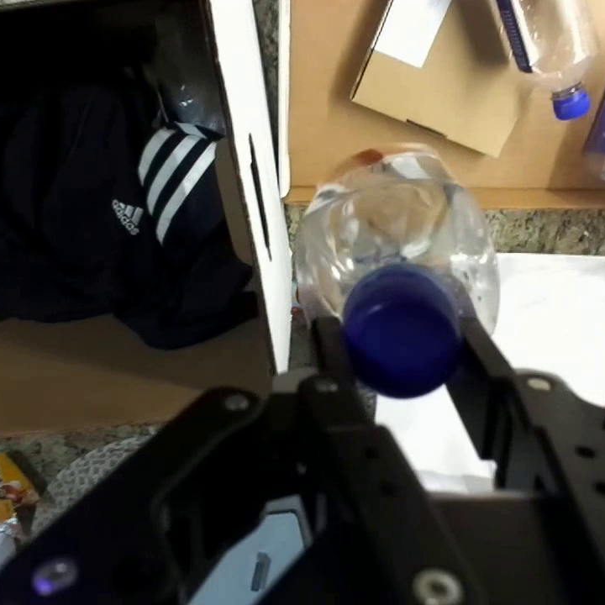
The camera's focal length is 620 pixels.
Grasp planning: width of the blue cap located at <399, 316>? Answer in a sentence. The blue cap located at <399, 316> has a width of 0.028 metres.
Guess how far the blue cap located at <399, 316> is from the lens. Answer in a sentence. The distance between the lens and the blue cap located at <399, 316> is 0.150 metres.
